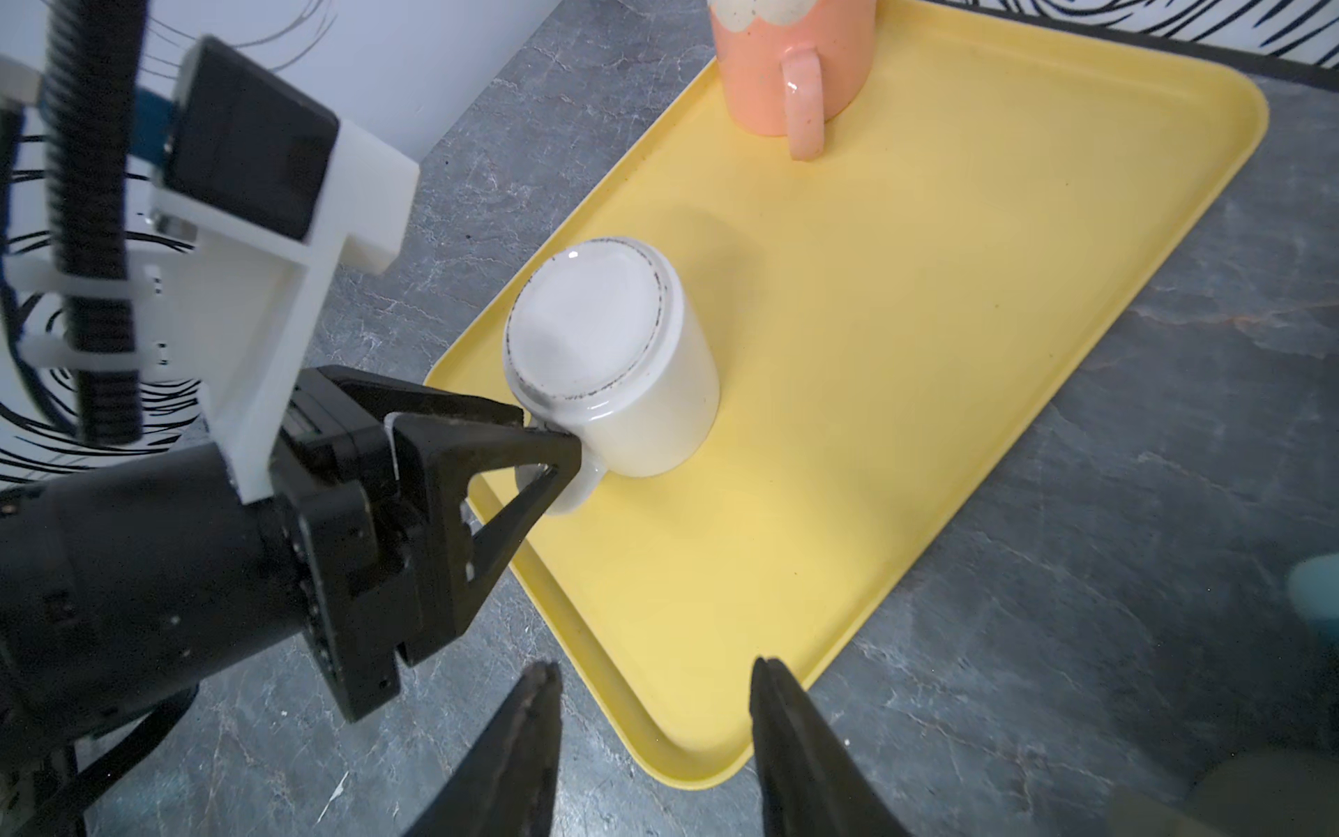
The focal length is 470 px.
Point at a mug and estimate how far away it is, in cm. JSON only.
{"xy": [792, 47], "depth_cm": 24.2}
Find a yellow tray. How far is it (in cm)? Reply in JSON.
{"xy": [909, 280], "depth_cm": 23.3}
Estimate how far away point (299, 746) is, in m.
0.26
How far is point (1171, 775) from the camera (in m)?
0.15
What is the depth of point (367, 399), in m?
0.17
